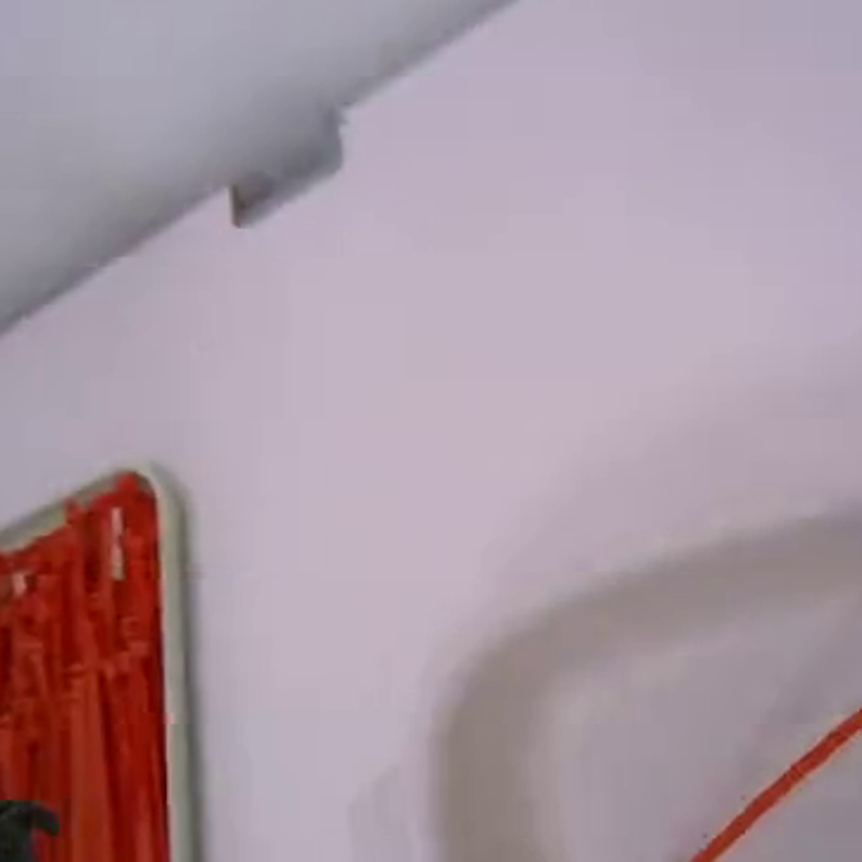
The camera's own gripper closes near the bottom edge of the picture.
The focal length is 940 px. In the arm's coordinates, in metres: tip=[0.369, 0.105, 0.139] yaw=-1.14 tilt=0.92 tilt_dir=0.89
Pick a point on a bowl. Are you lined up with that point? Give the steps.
Bowl: pixel (501, 713)
Going straight down, the gripper lands at: (839, 835)
Gap right in the image ≈ -0.087 m
Gap up in the image ≈ 0.034 m
Image right, in the arm's axes = (cos(yaw), sin(yaw)) = (cos(-1.14), sin(-1.14)) = (0.418, -0.909)
Image up, in the arm's axes = (-sin(yaw), cos(yaw)) = (0.909, 0.418)
Move = gap right × image right + gap up × image up = -0.087 × (0.418, -0.909) + 0.034 × (0.909, 0.418) = (-0.005, 0.093) m
New position = tip + move = (0.369, 0.105) + (-0.005, 0.093) = (0.364, 0.198) m
Distance to move = √((-0.005)² + 0.093²) = 0.093 m
Lined up (within 0.02 m)? 0.093 ≥ 0.02, so no
